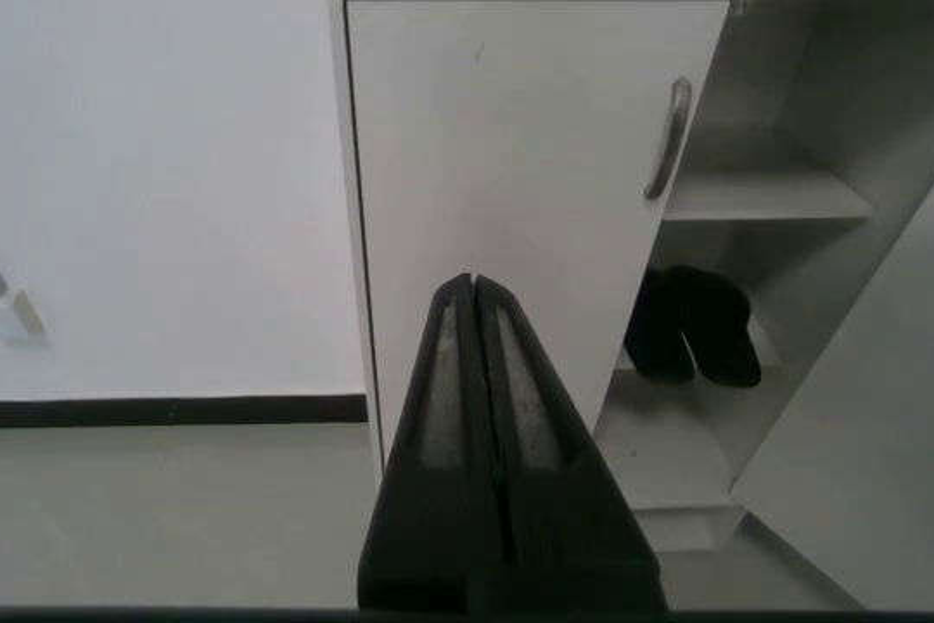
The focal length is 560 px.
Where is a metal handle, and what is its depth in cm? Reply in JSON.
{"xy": [680, 87], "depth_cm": 43.6}
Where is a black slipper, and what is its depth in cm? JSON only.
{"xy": [715, 308], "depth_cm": 81.4}
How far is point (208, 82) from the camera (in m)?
0.726
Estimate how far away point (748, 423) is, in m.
0.853
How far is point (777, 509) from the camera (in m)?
0.810
